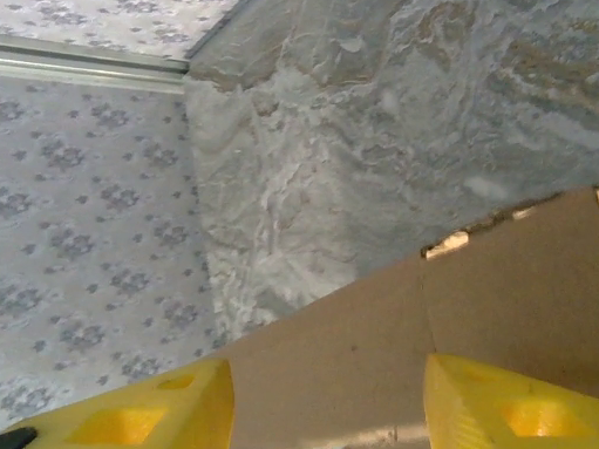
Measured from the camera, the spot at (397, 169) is 14.5 inches away.
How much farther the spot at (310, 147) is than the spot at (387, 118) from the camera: 3.2 inches.
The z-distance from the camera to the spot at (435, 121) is 13.2 inches.
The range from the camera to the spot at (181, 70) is 27.0 inches.
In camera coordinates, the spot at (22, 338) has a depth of 21.7 inches.
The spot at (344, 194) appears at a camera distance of 16.6 inches.
